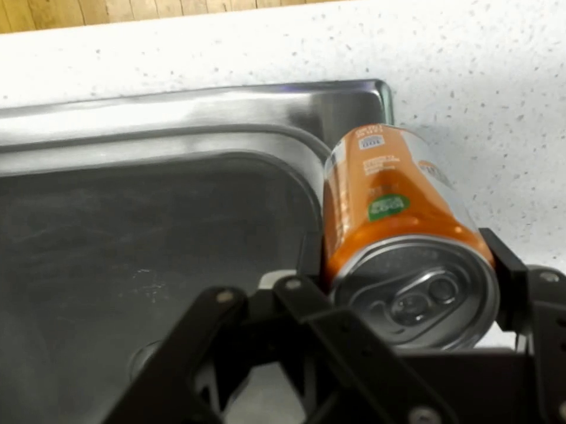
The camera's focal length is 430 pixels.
The camera's distance to the white counter at <555, 118> comes out to 25 cm.
Comparing the can at <387, 182> and the steel sink at <201, 106>, the smaller distance from the camera belongs to the can.
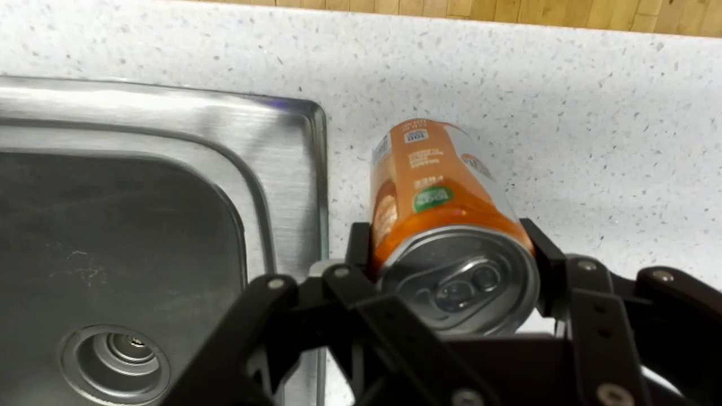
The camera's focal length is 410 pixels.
The camera's distance to the can at <431, 180> comes out to 15 cm.
Comparing the surface at <128, 358> and the surface at <103, 162>, the smaller distance from the camera belongs to the surface at <103, 162>.
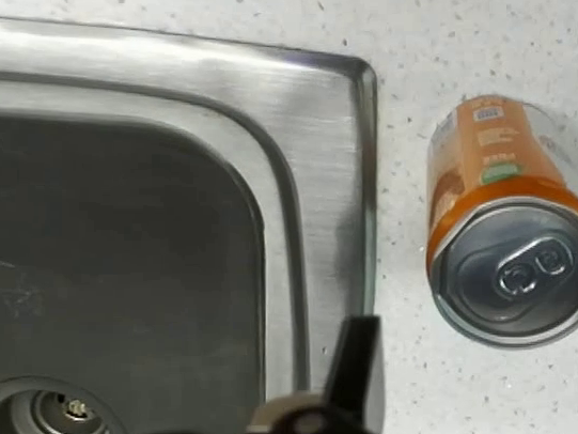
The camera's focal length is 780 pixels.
The camera's distance to the two-bowl sink at <331, 197> comes out to 34 cm.
Comparing the orange can at <512, 219> and the surface at <330, 58>, the smaller distance from the camera belongs to the orange can at <512, 219>.
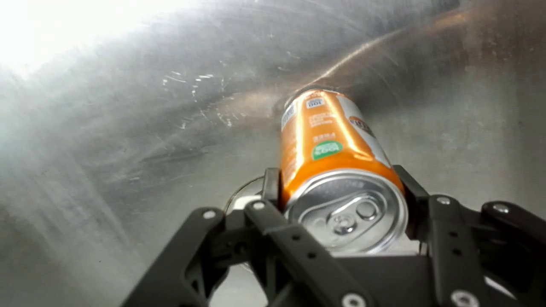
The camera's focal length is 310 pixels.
The camera's distance to the surface at <162, 27> comes out to 20 cm.
Comparing the can at <318, 132> and the surface at <136, 74>, the smaller distance from the camera belongs to the can at <318, 132>.
